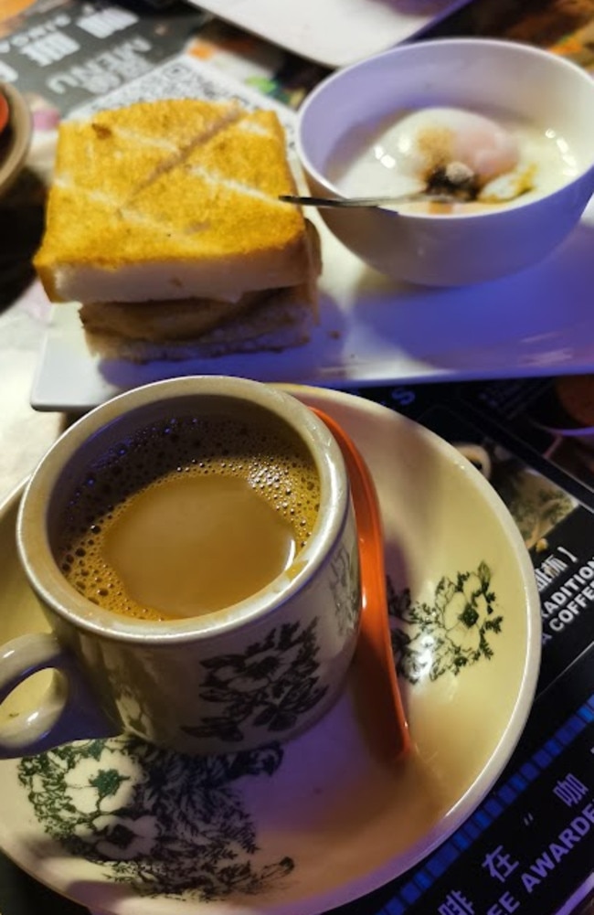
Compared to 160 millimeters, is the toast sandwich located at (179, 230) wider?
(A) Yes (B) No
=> B
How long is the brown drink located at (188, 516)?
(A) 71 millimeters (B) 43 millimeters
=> A
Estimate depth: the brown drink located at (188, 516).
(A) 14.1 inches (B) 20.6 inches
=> A
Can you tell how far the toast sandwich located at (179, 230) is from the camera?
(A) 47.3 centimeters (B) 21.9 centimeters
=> A
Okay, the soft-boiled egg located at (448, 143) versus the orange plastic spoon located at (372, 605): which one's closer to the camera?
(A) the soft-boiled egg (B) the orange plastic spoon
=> B
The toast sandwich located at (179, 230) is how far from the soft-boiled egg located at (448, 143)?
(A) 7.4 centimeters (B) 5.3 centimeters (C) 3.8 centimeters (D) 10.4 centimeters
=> D
